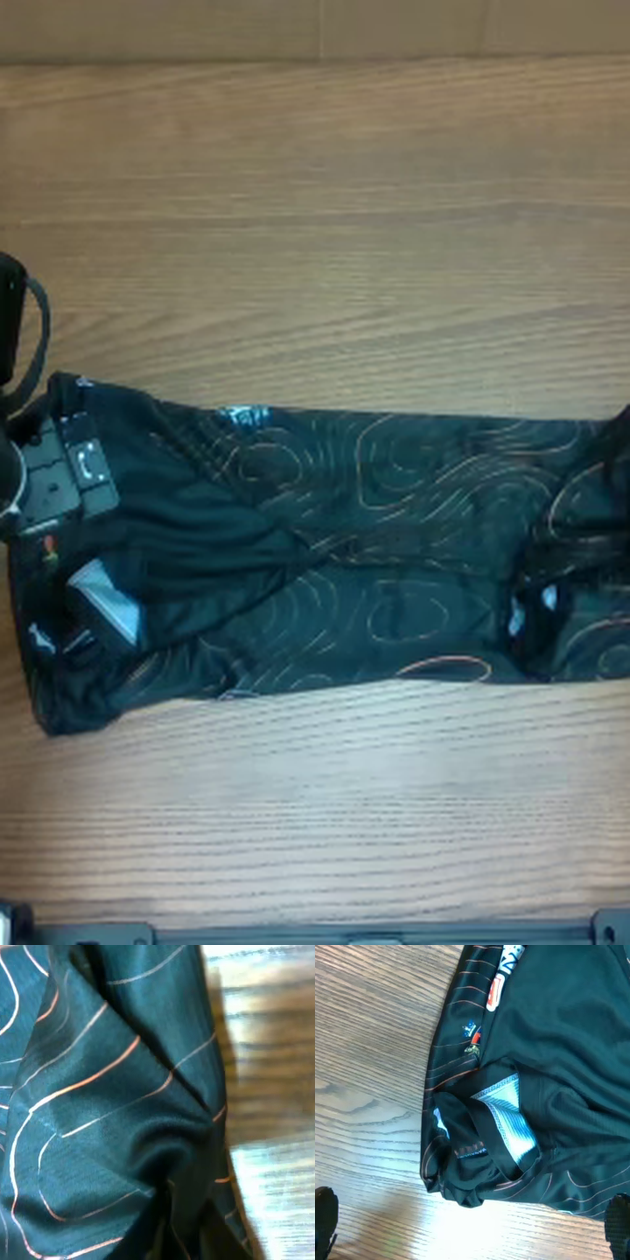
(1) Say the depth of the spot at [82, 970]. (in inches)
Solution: 3.5 in
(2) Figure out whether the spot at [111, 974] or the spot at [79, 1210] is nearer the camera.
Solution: the spot at [111, 974]
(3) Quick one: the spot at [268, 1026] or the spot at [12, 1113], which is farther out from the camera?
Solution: the spot at [12, 1113]
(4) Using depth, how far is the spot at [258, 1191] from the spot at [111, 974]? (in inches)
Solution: 3.7 in
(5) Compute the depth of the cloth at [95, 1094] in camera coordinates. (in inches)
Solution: 3.9 in
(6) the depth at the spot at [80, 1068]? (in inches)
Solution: 3.8 in
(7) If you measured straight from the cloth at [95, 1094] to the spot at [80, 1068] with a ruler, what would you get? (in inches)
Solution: 0.4 in
